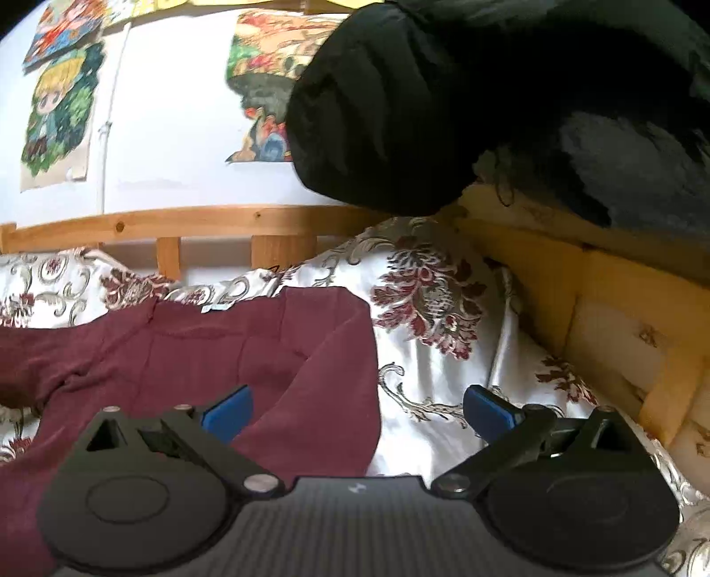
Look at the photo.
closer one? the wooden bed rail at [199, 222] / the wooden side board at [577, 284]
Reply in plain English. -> The wooden side board sits closer.
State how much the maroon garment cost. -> The photo can't tell me what the garment cost.
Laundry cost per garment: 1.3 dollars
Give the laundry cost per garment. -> 1.3 dollars
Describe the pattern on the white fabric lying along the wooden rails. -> It has dark red floral motifs with curling, scroll-like vines.
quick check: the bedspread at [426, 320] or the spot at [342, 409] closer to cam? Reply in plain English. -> Closer: the spot at [342, 409]
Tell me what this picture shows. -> A two-fingered gripper with blue pads faces a maroon garment lying on white floral fabric beside wooden rails, with a dark fabric item at the upper right and colorful pictures on the wall.
